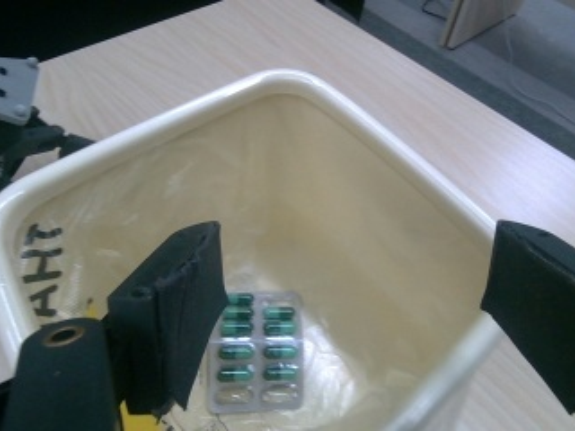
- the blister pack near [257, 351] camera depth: 0.25 metres
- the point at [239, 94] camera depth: 0.19 metres
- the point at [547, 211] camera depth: 0.33 metres
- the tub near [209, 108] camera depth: 0.18 metres
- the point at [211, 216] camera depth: 0.24 metres
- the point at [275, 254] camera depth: 0.28 metres
